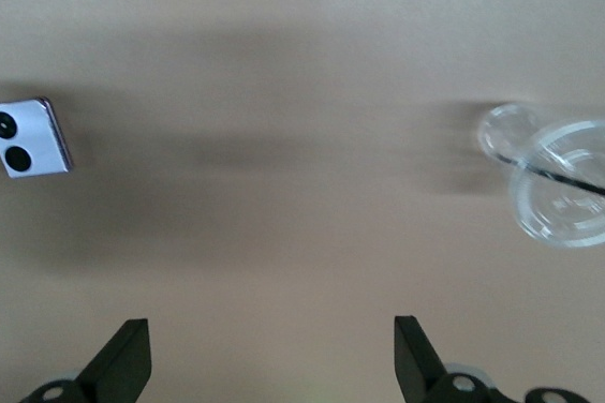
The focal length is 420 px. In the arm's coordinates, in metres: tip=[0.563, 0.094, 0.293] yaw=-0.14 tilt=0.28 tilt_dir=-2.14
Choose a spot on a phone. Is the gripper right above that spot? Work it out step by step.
Phone: at (24, 129)
Going straight down, the gripper lands at: (319, 128)
Error right in the image ≈ -0.322 m
Error up in the image ≈ -0.001 m
Image right, in the arm's axes = (cos(yaw), sin(yaw)) = (cos(-0.14), sin(-0.14)) = (0.990, -0.140)
Image up, in the arm's axes = (-sin(yaw), cos(yaw)) = (0.140, 0.990)
Move = error right · image right + error up · image up = -0.322 · (0.990, -0.140) + (-0.001) · (0.140, 0.990) = (-0.319, 0.044) m
New position = tip + move = (0.563, 0.094) + (-0.319, 0.044) = (0.244, 0.138) m
Length of the move = √((-0.319)² + 0.044²) = 0.322 m
Lined up (within 0.02 m)? 0.322 ≥ 0.02, so no
